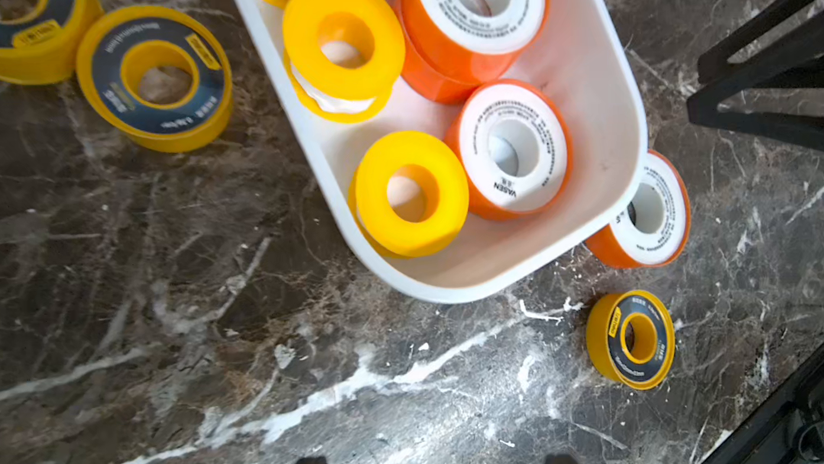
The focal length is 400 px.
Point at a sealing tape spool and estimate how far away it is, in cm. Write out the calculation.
Location: (140, 38)
Opposite edges: (119, 128), (199, 23)
Span in pixels = √((199 - 119)² + (128 - 23)²) = 132 px
Physical span ≈ 5.6 cm
Depth = focal length × physical span / span in pixels = 400 × 5.6 / 132 = 17.0 cm
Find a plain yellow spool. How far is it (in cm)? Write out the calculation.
Location: (412, 154)
Opposite edges: (380, 140), (440, 250)
Span in pixels = √((440 - 380)² + (250 - 140)²) = 125 px
Physical span ≈ 5.7 cm
Depth = focal length × physical span / span in pixels = 400 × 5.7 / 125 = 18.2 cm
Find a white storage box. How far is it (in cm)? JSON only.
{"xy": [574, 65], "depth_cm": 21.8}
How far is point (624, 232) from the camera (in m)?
0.24
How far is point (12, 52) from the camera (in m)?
0.15
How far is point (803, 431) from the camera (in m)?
0.30
